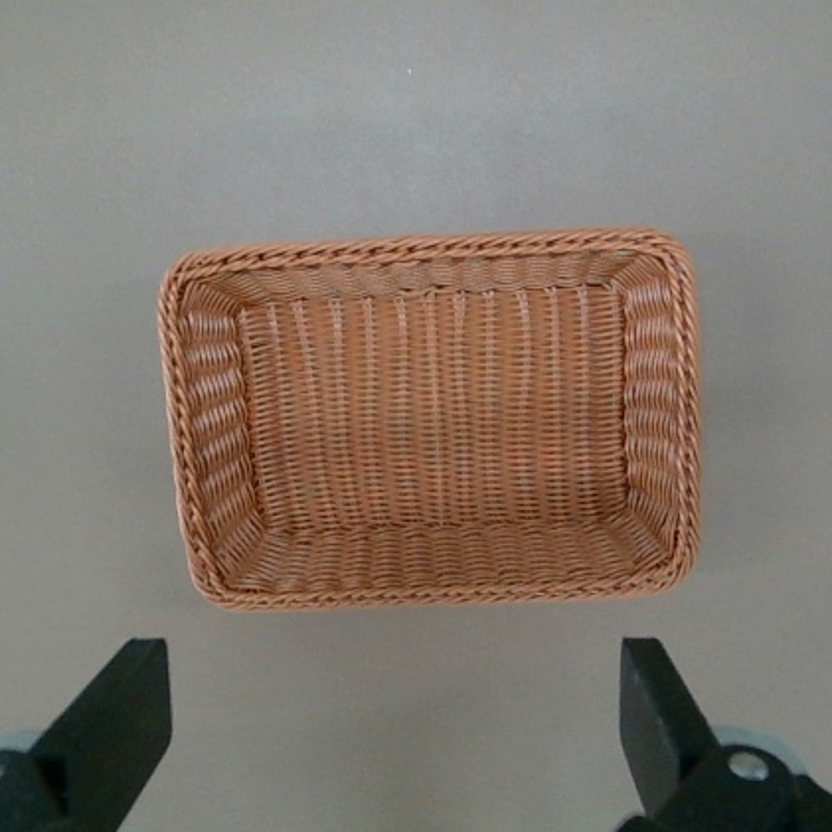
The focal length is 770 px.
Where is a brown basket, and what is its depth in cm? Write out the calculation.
Position in the image: (419, 251)
Opposite edges: (170, 429), (699, 409)
Span in the image = √((699 - 170)² + (429 - 409)²) = 529 px
True span ≈ 34.0 cm
Distance from the camera = focal length · true span / span in the image = 770 · 34.0 / 529 = 49.5 cm
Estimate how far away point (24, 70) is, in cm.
52.3
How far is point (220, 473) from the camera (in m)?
0.526
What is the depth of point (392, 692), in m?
0.580
